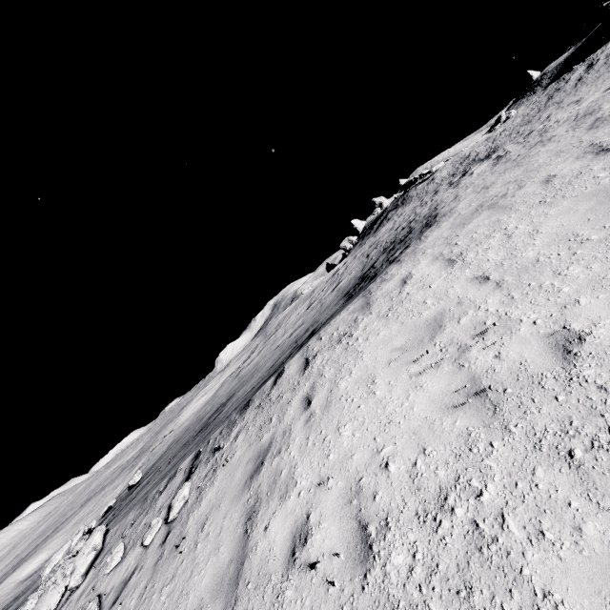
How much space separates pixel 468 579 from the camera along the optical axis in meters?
2.56

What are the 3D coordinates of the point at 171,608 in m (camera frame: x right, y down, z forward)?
(-2.06, 4.68, 4.70)

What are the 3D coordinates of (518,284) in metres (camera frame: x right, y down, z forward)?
(3.53, -0.34, 5.05)

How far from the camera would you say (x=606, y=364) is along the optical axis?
3.16 metres

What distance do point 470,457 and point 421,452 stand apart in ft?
1.83

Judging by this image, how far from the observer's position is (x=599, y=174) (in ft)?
19.9

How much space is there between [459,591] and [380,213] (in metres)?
44.5

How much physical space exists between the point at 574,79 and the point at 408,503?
2891 centimetres

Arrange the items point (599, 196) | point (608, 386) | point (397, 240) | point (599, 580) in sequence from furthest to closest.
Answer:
1. point (397, 240)
2. point (599, 196)
3. point (608, 386)
4. point (599, 580)

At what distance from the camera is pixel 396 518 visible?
329 cm

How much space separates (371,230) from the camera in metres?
38.7

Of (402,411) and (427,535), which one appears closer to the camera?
(427,535)

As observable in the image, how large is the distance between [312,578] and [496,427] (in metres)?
2.68

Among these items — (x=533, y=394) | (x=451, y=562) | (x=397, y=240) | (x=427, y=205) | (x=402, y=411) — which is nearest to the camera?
(x=451, y=562)

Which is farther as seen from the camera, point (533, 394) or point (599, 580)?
point (533, 394)

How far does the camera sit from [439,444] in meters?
3.66

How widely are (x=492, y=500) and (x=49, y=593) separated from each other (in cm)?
1095

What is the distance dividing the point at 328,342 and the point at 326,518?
4.05 metres

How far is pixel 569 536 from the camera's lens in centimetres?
236

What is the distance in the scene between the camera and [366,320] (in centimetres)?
722

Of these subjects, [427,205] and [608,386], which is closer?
[608,386]

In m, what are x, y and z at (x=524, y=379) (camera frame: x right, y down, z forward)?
(2.62, 0.89, 3.64)

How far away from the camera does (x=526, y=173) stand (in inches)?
356
